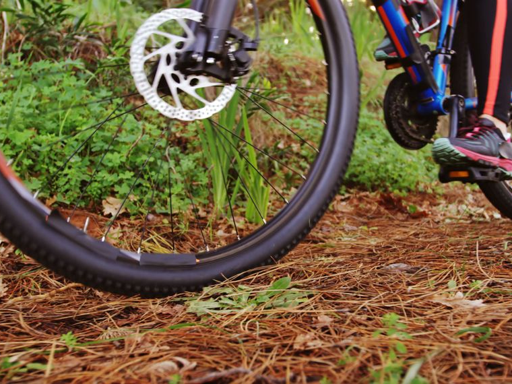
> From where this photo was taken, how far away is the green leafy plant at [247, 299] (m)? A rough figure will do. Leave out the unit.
1.0
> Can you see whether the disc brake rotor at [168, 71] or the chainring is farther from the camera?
chainring
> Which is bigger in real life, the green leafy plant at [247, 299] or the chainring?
green leafy plant
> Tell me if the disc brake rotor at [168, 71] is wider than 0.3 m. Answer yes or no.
No.
